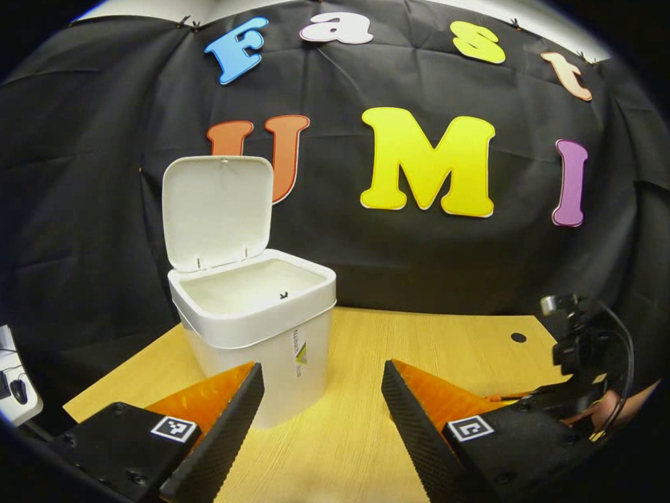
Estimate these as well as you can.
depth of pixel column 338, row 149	600mm
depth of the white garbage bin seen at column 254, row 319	252mm
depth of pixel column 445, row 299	679mm
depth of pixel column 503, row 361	473mm
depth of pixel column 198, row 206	337mm
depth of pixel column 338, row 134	589mm
